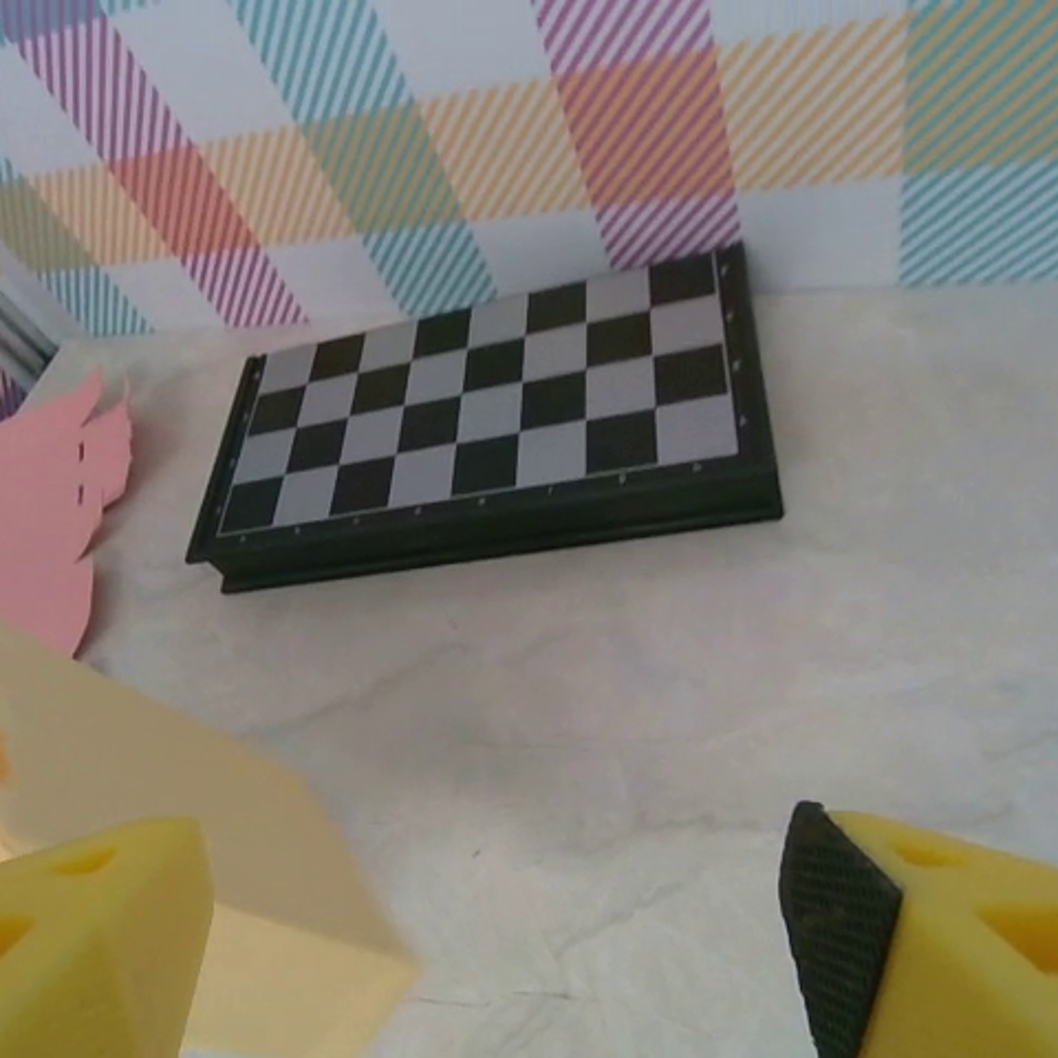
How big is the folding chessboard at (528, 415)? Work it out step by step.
Physical span ≈ 35.3 cm
Edge pixels: (216, 462), (761, 381)
Span in the image = √((761 - 216)² + (462 - 381)²) = 551 px
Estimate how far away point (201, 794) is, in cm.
25.7
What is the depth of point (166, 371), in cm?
74.5
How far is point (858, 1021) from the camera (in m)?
0.075
